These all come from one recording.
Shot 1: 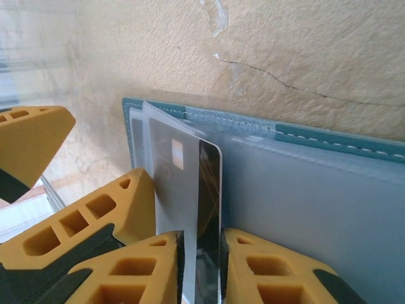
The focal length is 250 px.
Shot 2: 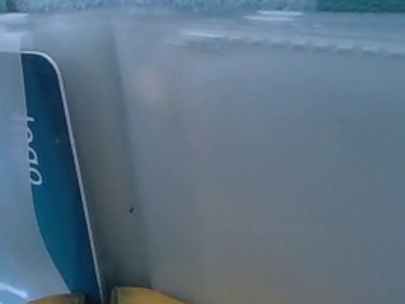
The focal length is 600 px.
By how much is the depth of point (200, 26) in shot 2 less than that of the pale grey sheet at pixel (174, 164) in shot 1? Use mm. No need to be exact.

37 millimeters

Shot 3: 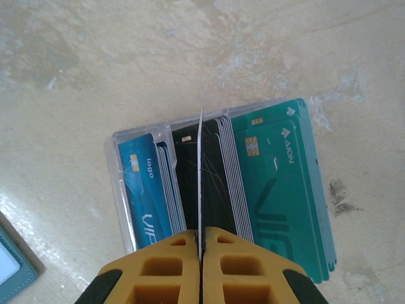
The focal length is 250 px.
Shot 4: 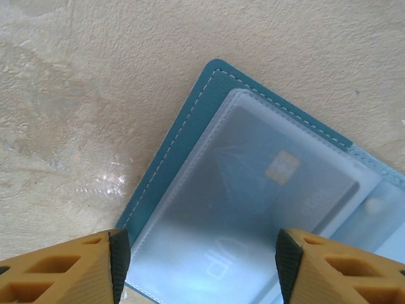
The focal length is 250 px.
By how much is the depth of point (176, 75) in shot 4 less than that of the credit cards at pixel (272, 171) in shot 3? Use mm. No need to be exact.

41 millimeters

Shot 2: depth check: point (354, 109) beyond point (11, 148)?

no

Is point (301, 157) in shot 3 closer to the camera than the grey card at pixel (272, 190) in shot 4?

no

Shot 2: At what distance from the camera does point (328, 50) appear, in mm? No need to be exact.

63 millimeters

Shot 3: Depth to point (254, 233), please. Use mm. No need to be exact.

144 millimeters

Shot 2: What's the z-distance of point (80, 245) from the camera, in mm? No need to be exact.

91 millimeters

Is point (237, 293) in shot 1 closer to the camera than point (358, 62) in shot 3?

yes

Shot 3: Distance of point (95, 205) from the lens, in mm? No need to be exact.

187 millimeters

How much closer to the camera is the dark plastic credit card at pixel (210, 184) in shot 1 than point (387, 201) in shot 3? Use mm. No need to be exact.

118 millimeters

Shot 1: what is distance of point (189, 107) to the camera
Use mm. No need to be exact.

102 millimeters

